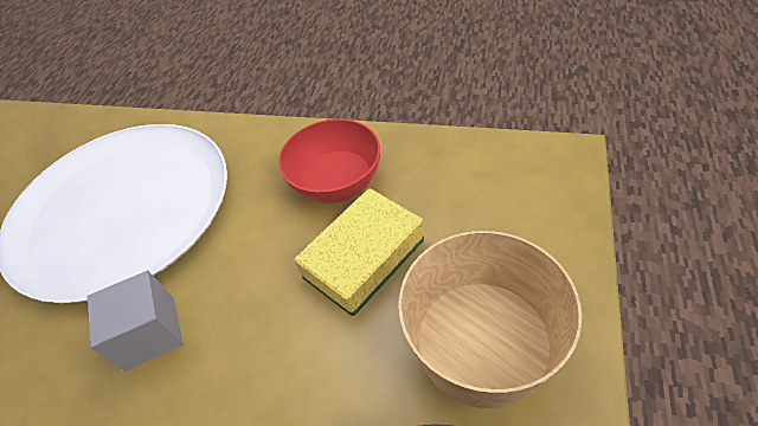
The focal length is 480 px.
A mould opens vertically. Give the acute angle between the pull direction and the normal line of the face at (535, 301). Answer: 80°
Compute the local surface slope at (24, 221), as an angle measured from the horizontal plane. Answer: 25°
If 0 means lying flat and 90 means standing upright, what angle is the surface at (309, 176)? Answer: 1°
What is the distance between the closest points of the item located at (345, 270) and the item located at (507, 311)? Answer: 1.5 inches
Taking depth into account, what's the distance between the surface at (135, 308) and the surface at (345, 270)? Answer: 6.4 inches
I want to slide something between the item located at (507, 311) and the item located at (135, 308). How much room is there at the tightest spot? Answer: 7.3 inches
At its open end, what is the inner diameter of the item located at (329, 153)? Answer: 3.8 inches
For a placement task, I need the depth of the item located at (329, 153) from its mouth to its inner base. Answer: 1.3 inches
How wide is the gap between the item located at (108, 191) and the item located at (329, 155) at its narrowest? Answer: 2.5 inches
